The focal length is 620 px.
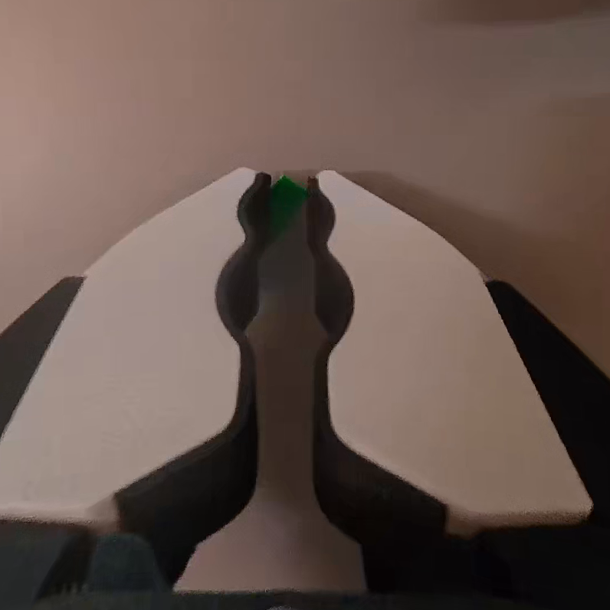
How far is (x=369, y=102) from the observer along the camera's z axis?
0.485 feet

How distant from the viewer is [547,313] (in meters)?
0.163

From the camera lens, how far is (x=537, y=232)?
158mm

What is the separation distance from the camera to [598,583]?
0.205 feet
